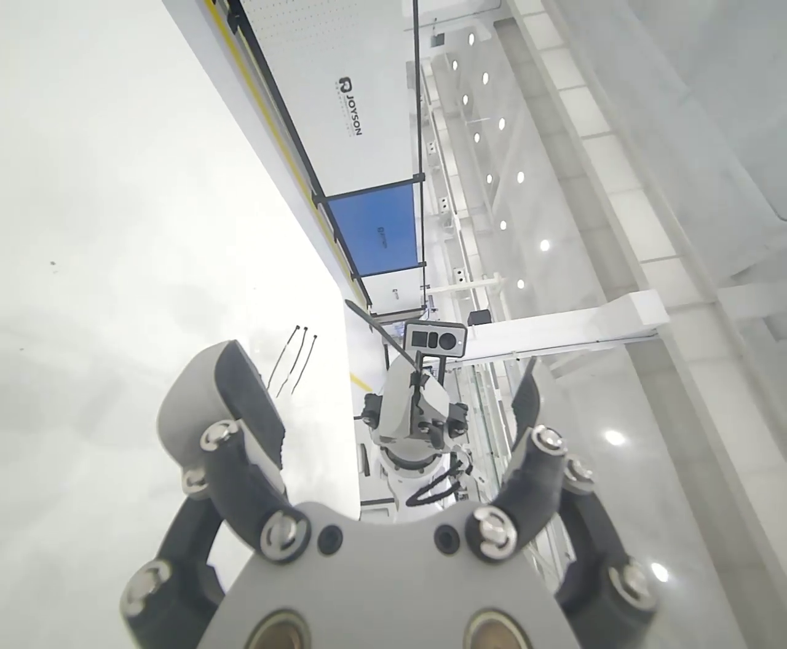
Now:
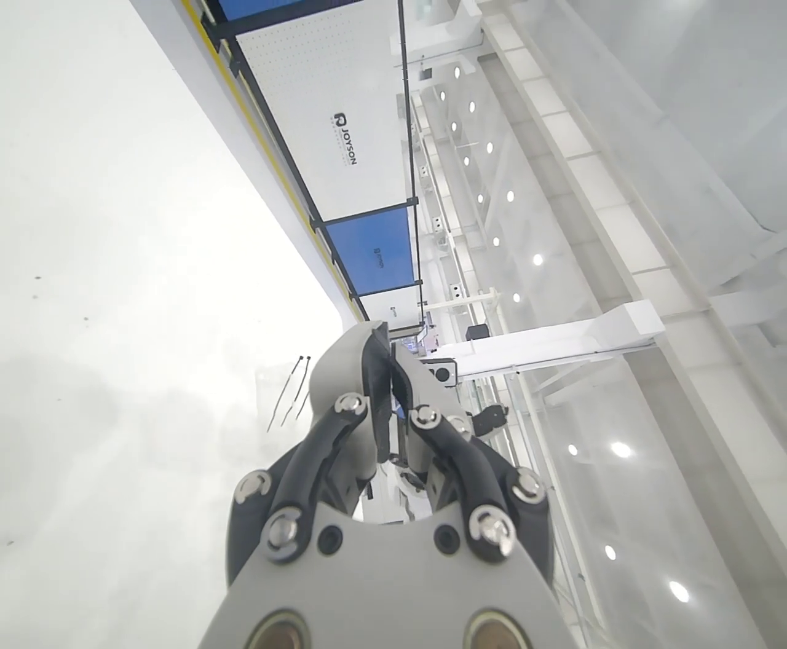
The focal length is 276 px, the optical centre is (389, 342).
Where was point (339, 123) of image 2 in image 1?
[344, 88]
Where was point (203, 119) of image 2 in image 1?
[193, 60]
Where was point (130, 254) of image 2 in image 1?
[105, 200]
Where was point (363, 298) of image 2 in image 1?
[365, 279]
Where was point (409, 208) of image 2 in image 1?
[415, 185]
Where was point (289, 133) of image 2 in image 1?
[291, 97]
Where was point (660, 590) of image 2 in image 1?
[642, 570]
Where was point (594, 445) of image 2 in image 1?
[588, 433]
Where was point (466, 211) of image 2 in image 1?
[474, 192]
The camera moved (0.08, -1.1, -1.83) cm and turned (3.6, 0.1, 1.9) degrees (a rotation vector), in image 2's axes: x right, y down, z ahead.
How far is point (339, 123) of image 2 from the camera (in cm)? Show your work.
In image 1: (344, 88)
Lens distortion: small
With the camera's turn undone = (344, 88) rotated by (-3.6, -0.1, -1.9) degrees = (338, 120)
Shift in y = 120 - 123 = -3 px, too small to triangulate
Depth: about 177.8 cm
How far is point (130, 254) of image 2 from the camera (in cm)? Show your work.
In image 1: (105, 200)
Lens distortion: small
With the camera's turn undone = (105, 200) rotated by (-3.6, -0.1, -1.9) degrees = (108, 230)
Shift in y = 230 - 254 = -24 px
Pixels from centre = 230 - 342 = -112 px
Depth = (focal length * move down - pixels from centre * move ahead) / shift = (276 * (-1.1) - (-112) * (-1.83)) / (-24) = (-303.6 - 204.96) / (-24) = -508.56 / (-24) = 21.2 cm
